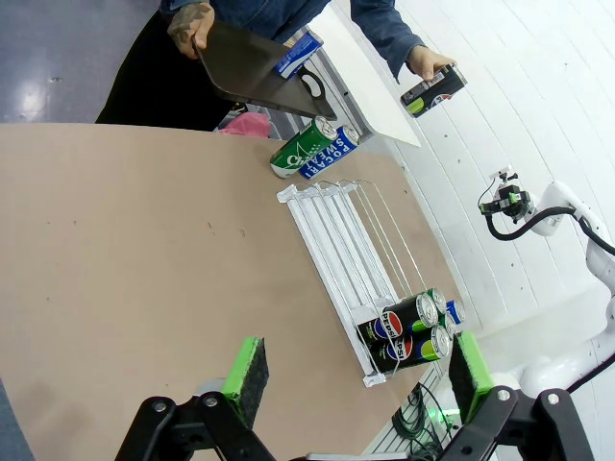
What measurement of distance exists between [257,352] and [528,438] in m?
0.104

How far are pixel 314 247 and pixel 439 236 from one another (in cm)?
159.9

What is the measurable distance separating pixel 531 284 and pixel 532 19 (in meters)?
1.521

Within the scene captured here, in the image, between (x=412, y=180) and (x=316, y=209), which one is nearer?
(x=316, y=209)

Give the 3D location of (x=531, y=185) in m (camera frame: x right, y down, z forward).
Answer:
(1.213, -0.263, 1.598)

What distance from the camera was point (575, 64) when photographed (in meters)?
1.299

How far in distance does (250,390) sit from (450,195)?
2.005 meters

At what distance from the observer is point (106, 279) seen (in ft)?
1.104

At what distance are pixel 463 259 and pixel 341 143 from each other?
158.1 cm

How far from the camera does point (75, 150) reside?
36.0cm

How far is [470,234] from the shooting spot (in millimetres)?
1876

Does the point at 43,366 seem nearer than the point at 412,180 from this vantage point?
Yes

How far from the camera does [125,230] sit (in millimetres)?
378

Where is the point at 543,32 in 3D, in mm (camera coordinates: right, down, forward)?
(1307, -1120, 1366)

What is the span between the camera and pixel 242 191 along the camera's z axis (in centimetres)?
55.2

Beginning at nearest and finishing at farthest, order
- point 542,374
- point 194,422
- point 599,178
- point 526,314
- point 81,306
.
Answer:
point 194,422 → point 81,306 → point 542,374 → point 599,178 → point 526,314

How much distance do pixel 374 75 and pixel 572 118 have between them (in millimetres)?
1097

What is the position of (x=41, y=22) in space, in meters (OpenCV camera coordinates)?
(-1.513, -1.210, 1.281)

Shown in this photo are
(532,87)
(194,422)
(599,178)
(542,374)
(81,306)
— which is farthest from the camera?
(532,87)

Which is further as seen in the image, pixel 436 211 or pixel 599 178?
pixel 436 211

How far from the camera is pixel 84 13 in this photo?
154.0 centimetres

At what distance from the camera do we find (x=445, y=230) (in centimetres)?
195.3

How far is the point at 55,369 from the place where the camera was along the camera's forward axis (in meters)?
0.255
